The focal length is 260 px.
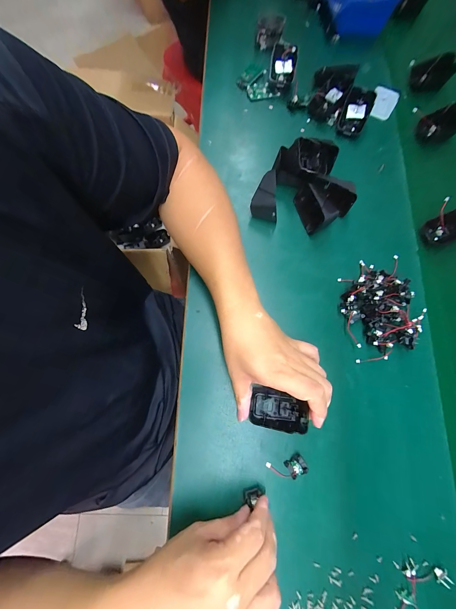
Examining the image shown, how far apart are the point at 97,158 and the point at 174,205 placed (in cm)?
11.1

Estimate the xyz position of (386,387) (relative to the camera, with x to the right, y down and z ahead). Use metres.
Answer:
(0.211, 0.110, 0.343)

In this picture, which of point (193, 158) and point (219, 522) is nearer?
point (219, 522)

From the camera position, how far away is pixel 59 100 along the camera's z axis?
0.201 meters

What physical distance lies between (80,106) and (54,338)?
20.2 centimetres

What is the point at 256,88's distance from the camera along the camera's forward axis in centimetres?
45.2

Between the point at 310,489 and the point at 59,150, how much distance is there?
0.437 m

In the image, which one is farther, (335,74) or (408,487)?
(335,74)

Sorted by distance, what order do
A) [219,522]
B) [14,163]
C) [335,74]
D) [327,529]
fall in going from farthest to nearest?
[335,74]
[327,529]
[219,522]
[14,163]

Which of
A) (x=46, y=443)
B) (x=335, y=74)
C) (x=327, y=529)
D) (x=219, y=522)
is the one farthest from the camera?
(x=335, y=74)

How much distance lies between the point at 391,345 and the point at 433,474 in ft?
0.521

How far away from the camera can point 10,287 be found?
19.8 cm

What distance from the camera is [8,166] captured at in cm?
17.9

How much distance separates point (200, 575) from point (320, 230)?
42.9 centimetres

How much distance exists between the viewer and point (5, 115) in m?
0.171

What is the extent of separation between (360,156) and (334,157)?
70mm

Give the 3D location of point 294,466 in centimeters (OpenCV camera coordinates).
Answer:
(8.1, 19.5, 31.1)

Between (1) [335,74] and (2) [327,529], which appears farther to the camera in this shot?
(1) [335,74]

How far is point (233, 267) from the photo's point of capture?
1.061ft

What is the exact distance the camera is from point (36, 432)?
0.742ft

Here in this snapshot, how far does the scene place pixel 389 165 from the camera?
0.428 meters

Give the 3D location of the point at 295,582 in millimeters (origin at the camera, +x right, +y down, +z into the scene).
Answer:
(76, 312, 289)

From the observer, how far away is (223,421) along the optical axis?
33.3 cm
